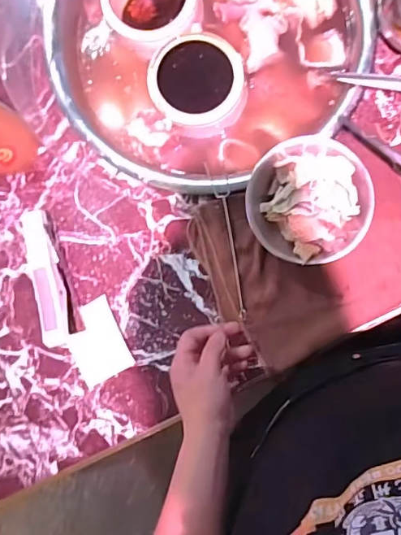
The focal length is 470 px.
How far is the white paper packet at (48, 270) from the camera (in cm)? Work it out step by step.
Edge pixels: (32, 210), (61, 346)
Actual span ≈ 17.7 cm
Span in pixels = sqrt((61 - 32)^2 + (346 - 210)^2) = 139 px
Distance from the camera = focal length * actual span / span in pixels = 470 * 17.7 / 139 = 59.8 cm
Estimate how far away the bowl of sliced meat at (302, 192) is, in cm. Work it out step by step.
Edge pixels: (245, 199), (375, 199)
Actual span ≈ 16.2 cm
Span in pixels = 375 - 245 = 130 px
Distance from the camera = focal length * actual span / span in pixels = 470 * 16.2 / 130 = 58.6 cm
